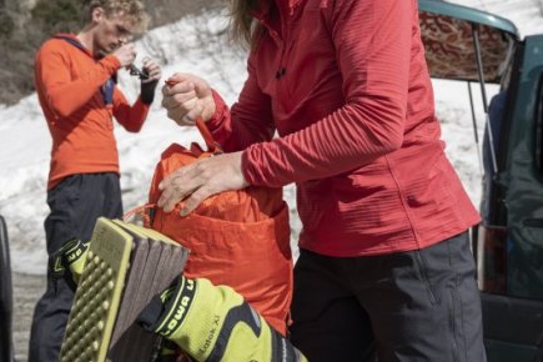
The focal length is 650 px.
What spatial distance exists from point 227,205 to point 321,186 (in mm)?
296

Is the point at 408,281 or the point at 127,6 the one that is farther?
the point at 127,6

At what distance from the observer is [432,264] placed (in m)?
1.56

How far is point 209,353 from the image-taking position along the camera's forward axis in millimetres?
1306

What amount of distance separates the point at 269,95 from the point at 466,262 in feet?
2.40

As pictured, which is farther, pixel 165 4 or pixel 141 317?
pixel 165 4

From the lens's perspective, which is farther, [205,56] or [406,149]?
[205,56]

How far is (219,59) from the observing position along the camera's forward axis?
14.4 metres

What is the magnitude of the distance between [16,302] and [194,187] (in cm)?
444

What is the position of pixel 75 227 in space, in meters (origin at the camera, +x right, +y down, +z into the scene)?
(-0.96, 0.22, 3.26)

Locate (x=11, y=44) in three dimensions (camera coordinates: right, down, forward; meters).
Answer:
(-8.78, -4.64, 21.99)

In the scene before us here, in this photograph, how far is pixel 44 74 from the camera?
336 cm

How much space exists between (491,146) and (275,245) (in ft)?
5.95

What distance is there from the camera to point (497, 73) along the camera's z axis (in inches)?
160

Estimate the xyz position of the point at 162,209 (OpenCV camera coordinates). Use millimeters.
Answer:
(-247, 62, 1507)

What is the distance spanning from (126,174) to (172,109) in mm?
7449

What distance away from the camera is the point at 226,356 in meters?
1.33

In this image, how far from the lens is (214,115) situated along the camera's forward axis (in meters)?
1.92

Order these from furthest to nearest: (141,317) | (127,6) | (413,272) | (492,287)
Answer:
(127,6)
(492,287)
(413,272)
(141,317)

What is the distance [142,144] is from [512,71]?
304 inches

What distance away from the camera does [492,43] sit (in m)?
3.45

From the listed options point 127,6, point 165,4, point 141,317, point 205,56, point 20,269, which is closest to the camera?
point 141,317

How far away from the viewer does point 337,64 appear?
5.07 feet
